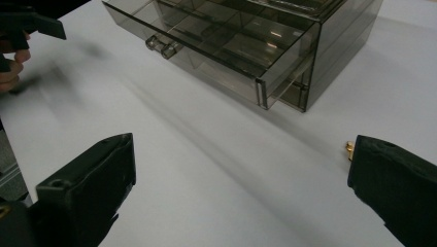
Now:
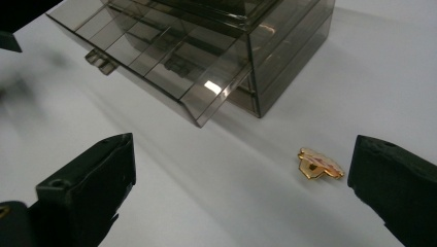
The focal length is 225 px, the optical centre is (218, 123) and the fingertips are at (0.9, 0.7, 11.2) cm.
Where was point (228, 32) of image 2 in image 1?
[294, 24]
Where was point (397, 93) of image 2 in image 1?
out of view
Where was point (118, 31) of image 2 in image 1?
[164, 26]
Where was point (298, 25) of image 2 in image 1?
[351, 25]
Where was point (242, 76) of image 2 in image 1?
[304, 66]
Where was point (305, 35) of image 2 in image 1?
[352, 37]
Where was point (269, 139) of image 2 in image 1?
[314, 132]
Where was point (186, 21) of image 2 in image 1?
[246, 13]
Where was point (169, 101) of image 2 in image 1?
[242, 81]
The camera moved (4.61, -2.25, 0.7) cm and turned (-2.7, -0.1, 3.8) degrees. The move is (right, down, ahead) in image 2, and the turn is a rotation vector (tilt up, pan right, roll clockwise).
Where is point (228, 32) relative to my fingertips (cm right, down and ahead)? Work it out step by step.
Same point in image 1: (294, 24)
Lens distortion: small
Without the rotation = (294, 24) rotated by (2.7, 0.1, -3.8) degrees = (289, 6)
Shift in x = 289 - 228 = 61 px
Pixels from centre = 289 - 218 = 71 px
Depth = (focal length × move right - pixels from centre × move ahead) / shift = (225 × 4.61 - 71 × 0.7) / 61 = (1037.25 - 49.7) / 61 = 987.55 / 61 = 16.2 cm
Right of the camera = (x - centre x) × depth / focal length = (228 - 218) × 16.2 / 225 = 0.7 cm
Down from the camera = (y - centre y) × depth / focal length = (32 - 123) × 16.2 / 225 = -6.6 cm
Offset = (right, down, depth) - fingertips = (0.7, -6.6, 16.2) - (0.9, 0.7, 11.2) = (-0.2, -7.3, 5.0) cm
Would closing now pinch that exact spot? no
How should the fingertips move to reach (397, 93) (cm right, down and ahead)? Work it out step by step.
Same point in image 1: out of view, so can't triangulate
Depth ≈ 20.6 cm
Right of the camera ≈ 16.6 cm
Down from the camera ≈ -2.8 cm
Offset = (right, down, depth) - fingertips = (16.6, -2.8, 20.6) - (0.9, 0.7, 11.2) = (15.7, -3.5, 9.4) cm
Would closing now pinch that exact spot? no
